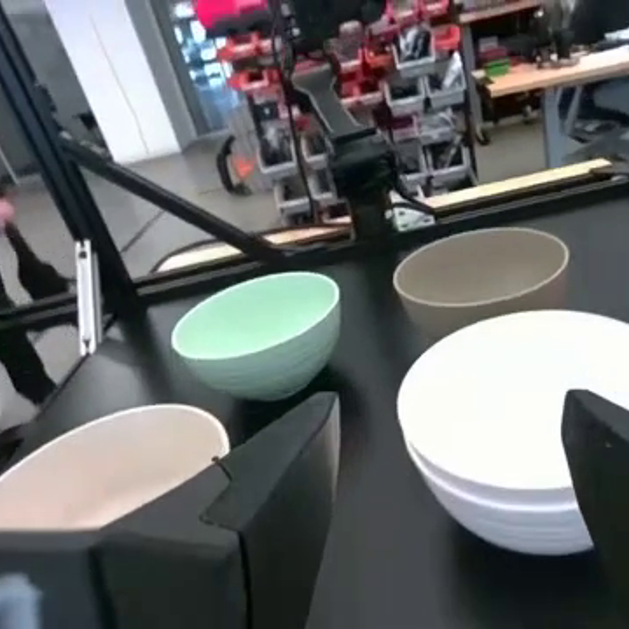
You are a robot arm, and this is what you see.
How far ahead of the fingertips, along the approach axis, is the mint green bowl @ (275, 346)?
0.311 m
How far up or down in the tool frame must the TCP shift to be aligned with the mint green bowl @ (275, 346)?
Down by 0.123 m
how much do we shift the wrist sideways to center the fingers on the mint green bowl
Left by 0.106 m
